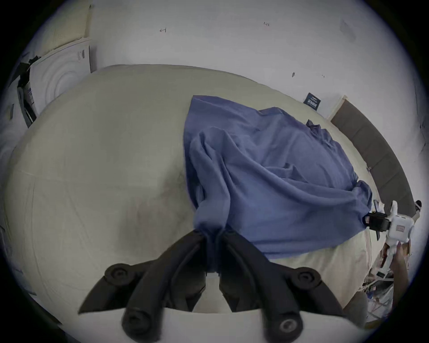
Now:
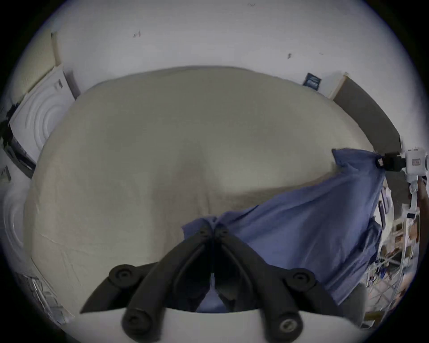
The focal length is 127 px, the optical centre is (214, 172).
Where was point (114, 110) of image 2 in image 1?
[130, 80]
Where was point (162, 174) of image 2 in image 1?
[162, 119]
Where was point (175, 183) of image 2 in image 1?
[172, 126]
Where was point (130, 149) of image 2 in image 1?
[138, 102]
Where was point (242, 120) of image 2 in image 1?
[243, 104]
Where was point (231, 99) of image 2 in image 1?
[235, 91]
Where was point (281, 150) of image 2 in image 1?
[276, 130]
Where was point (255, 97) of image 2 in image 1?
[257, 96]
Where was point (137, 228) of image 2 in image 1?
[119, 155]
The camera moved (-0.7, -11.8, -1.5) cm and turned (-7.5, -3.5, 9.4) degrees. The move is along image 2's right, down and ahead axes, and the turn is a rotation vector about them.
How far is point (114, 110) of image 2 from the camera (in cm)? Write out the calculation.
In image 1: (130, 80)
Lens distortion: too large to triangulate
Estimated depth ≈ 31.9 cm
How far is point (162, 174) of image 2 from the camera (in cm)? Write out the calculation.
In image 1: (162, 119)
Lens distortion: too large to triangulate
Estimated depth ≈ 22.4 cm
